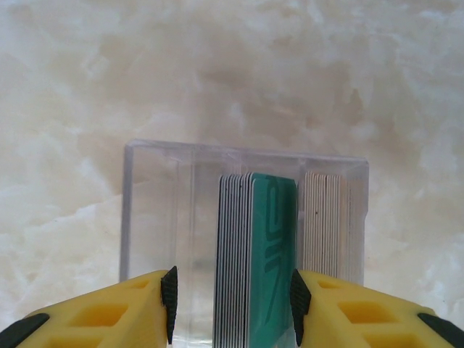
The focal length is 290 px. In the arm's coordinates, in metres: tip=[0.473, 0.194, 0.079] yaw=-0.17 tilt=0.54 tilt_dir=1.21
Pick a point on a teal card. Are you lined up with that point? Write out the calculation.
Teal card: pixel (274, 246)
Where the gripper would land: (232, 280)
Offset right in the picture: about 0.020 m
Offset up in the picture: about 0.009 m
Picture right, in the arm's axes = (cos(yaw), sin(yaw)) = (cos(-0.17), sin(-0.17)) = (0.986, -0.169)
Picture up, in the arm's axes = (-sin(yaw), cos(yaw)) = (0.169, 0.986)
Move = offset right * picture right + offset up * picture up = 0.020 * (0.986, -0.169) + 0.009 * (0.169, 0.986) = (0.021, 0.005) m
New position = tip + move = (0.473, 0.194) + (0.021, 0.005) = (0.494, 0.199) m
Distance to move = sqrt(0.021^2 + 0.005^2) = 0.022 m
Lined up (within 0.02 m)? 0.022 >= 0.02, so no
